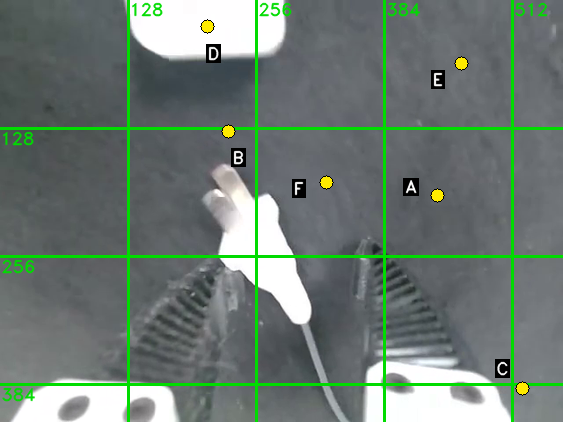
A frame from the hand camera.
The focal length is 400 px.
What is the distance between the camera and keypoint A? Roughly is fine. 5 inches
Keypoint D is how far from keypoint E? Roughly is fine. 3 inches
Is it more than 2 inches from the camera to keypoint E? Yes
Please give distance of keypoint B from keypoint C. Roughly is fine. 6 inches
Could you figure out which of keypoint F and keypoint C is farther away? Keypoint C
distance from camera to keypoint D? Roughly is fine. 4 inches
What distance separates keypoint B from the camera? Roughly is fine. 4 inches
